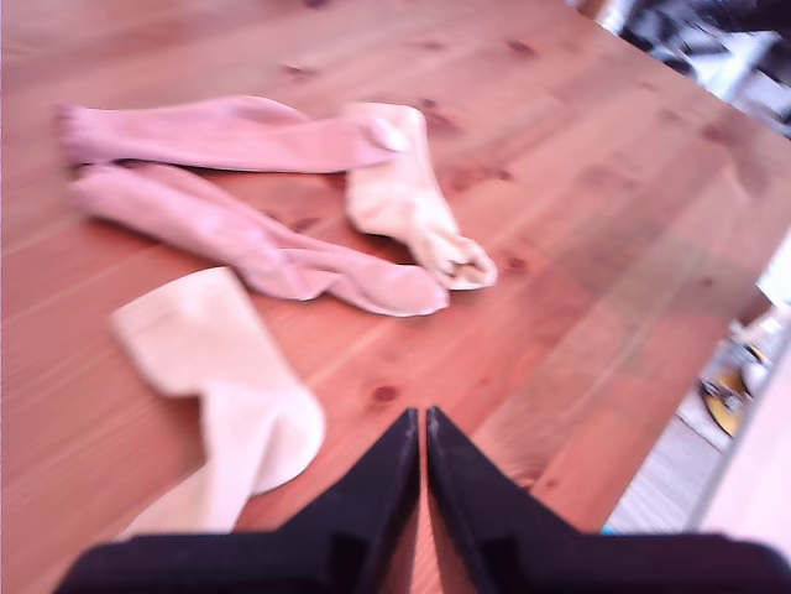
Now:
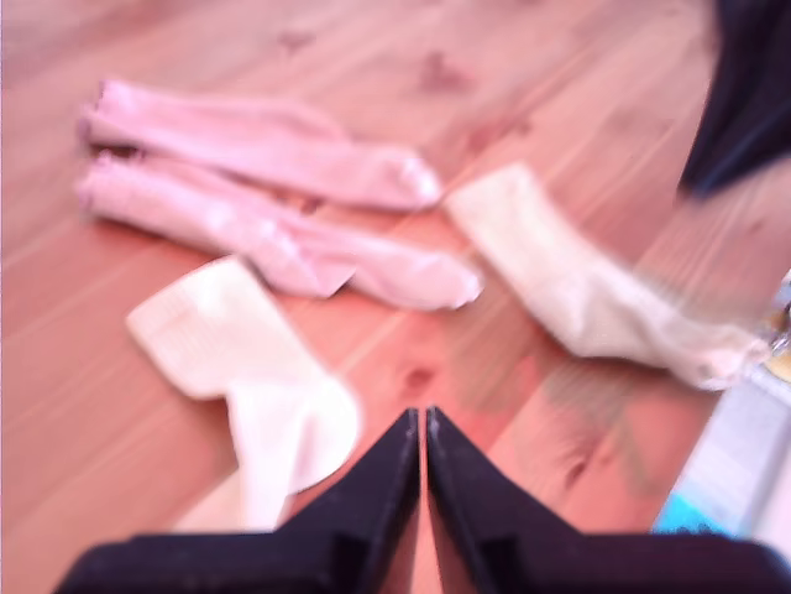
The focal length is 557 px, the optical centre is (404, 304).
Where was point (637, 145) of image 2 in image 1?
[604, 199]
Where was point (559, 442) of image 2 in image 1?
[509, 464]
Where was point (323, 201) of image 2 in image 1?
[312, 222]
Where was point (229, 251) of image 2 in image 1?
[215, 256]
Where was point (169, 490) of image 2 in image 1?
[136, 480]
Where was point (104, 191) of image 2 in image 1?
[102, 195]
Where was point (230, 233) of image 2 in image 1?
[219, 238]
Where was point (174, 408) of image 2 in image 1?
[148, 405]
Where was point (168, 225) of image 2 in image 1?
[160, 232]
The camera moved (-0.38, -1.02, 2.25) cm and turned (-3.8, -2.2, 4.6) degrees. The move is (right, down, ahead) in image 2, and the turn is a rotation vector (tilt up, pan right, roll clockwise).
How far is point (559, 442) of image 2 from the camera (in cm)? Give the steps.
Match in image 1: (509, 464)
Lens distortion: small
With the camera's turn undone = (509, 464) rotated by (3.8, 2.2, -4.6) degrees = (540, 416)
Parallax in y = 416 − 442 = -26 px
Pixels from centre = 416 − 304 = 112 px
Depth = (focal length × move down − pixels from centre × move ahead) / parallax = (557 × (-1.02) − 112 × 2.25) / (-26) = (-568.14 − 252) / (-26) = -820.14 / (-26) = 31.5 cm
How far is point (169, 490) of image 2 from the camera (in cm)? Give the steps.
Match in image 1: (136, 480)
Lens distortion: small
With the camera's turn undone = (136, 480) rotated by (3.8, 2.2, -4.6) degrees = (180, 457)
Parallax in y = 457 − 490 = -33 px
Pixels from centre = 457 − 304 = 153 px
Depth = (focal length × move down − pixels from centre × move ahead) / parallax = (557 × (-1.02) − 153 × 2.25) / (-33) = (-568.14 − 344.25) / (-33) = -912.39 / (-33) = 27.6 cm
